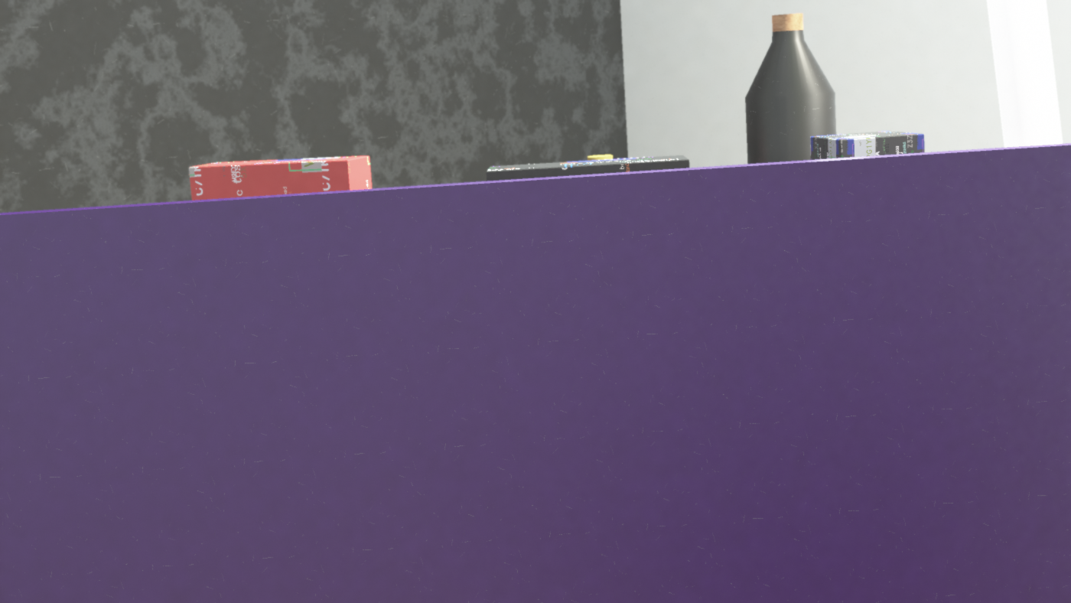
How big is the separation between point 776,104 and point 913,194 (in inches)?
15.31

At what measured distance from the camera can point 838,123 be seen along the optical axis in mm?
4817

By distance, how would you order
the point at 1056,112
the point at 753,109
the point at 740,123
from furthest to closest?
1. the point at 740,123
2. the point at 1056,112
3. the point at 753,109

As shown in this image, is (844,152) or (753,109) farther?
(753,109)

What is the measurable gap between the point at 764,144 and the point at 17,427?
75.3cm

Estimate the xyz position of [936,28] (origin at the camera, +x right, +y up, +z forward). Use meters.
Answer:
(1.209, 0.822, 4.503)

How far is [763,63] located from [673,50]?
12.758ft

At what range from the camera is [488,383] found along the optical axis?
106.9 cm

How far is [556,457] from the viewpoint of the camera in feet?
3.545

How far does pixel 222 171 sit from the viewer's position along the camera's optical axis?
143.1 centimetres

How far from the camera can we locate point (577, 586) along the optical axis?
109.6 centimetres

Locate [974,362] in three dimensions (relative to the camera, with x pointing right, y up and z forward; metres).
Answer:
(0.321, -0.044, 1.093)

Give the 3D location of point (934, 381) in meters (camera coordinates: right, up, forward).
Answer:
(0.292, -0.058, 1.093)

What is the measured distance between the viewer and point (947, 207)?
1074 millimetres

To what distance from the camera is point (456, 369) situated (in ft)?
3.496

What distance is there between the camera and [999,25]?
63.99 inches

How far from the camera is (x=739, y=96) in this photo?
5102mm

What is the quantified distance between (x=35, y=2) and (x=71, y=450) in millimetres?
3215

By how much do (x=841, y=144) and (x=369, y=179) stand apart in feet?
1.534

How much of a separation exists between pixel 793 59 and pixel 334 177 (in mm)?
456

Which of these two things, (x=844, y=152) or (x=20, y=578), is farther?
(x=844, y=152)

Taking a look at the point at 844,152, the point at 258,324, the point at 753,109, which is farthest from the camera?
the point at 753,109
